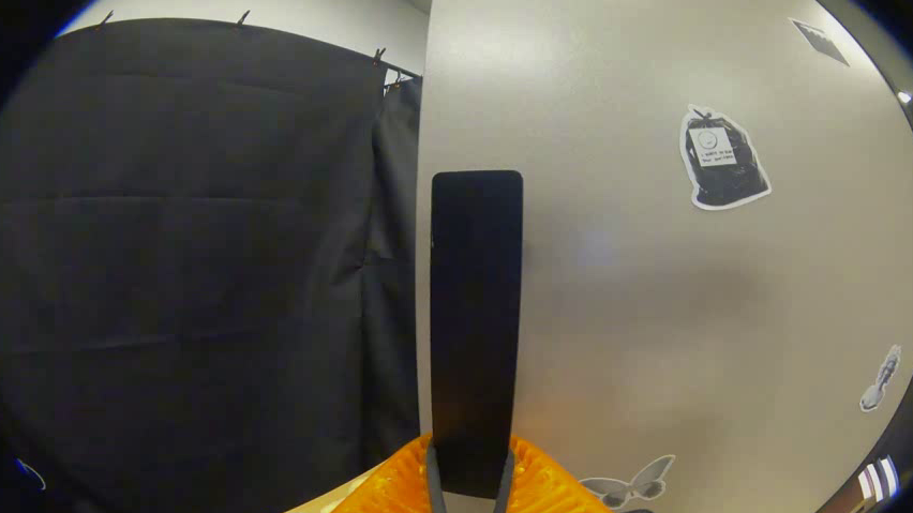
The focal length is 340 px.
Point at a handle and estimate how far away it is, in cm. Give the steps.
Location: (475, 317)
Opposite edges: (430, 334), (518, 334)
Size in pixels = 518 - 430 = 88 px
Physical size ≈ 3.2 cm
Distance from the camera = focal length · physical size / size in pixels = 340 · 3.2 / 88 = 12.4 cm
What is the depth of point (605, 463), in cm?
15.0
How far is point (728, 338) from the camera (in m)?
0.13
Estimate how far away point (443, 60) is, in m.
0.16
